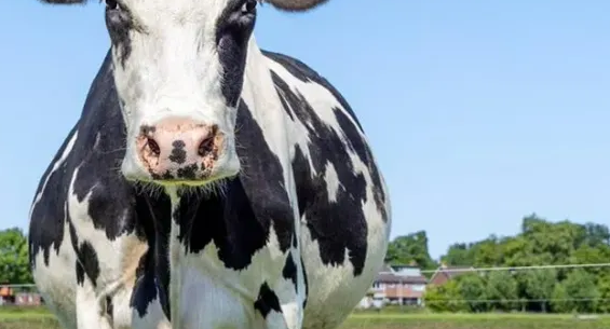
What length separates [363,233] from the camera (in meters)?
6.00

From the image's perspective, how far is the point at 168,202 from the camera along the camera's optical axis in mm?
4483

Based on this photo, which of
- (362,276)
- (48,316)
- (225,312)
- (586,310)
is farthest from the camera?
(586,310)

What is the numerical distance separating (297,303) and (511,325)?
1382 inches

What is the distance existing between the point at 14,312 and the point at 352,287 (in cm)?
3804

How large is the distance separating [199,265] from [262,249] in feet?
0.86

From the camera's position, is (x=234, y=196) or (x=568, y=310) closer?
(x=234, y=196)

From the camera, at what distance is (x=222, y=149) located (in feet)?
12.5

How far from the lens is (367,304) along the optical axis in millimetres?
79647

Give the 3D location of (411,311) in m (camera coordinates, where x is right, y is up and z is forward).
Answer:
(5.37, -7.40, 61.00)

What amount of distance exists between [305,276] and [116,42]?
1.42 m

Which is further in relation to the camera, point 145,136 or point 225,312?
point 225,312

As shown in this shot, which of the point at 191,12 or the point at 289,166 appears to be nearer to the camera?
the point at 191,12

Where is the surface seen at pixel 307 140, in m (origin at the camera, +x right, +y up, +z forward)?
(0.01, 0.11, 5.69)

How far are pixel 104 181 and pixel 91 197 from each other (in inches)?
3.3

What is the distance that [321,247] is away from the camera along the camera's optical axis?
5.44 m

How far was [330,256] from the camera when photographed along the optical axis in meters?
5.54

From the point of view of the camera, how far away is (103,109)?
5020 mm

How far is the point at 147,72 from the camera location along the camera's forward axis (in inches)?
159

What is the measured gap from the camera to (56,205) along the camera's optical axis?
17.5 ft

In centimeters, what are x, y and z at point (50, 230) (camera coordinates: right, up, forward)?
(-115, -30, 534)

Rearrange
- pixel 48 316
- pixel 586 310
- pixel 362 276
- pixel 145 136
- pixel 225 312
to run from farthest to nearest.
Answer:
pixel 586 310 > pixel 48 316 > pixel 362 276 > pixel 225 312 > pixel 145 136

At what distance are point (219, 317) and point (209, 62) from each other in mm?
1060
